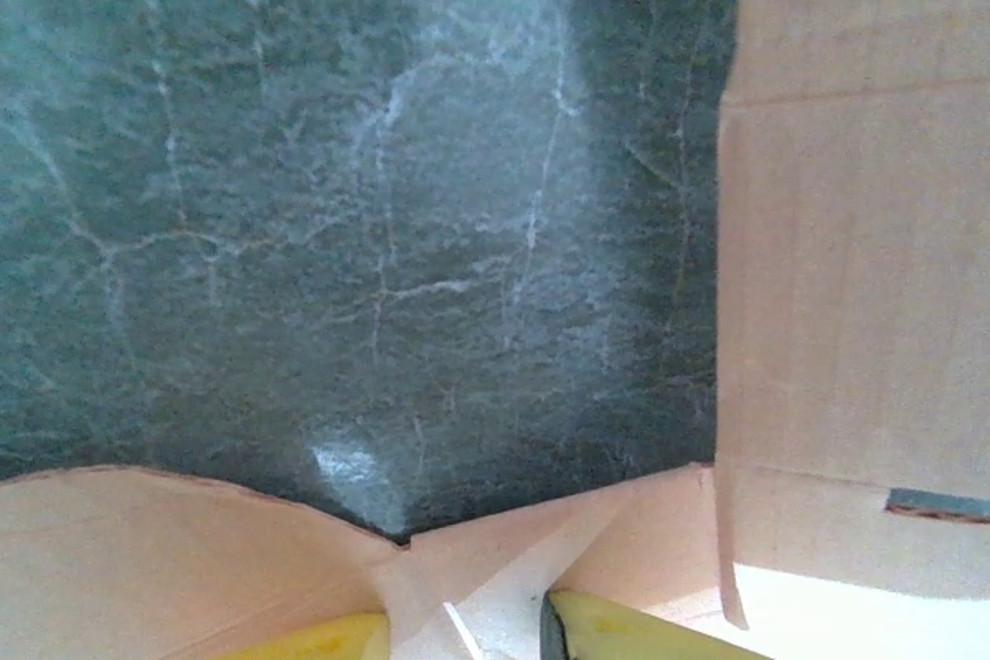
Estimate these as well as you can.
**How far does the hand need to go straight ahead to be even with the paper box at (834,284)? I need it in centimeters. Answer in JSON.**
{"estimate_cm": 0.6}

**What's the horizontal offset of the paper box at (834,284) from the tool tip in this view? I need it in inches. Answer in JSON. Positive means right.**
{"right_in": 1.7}

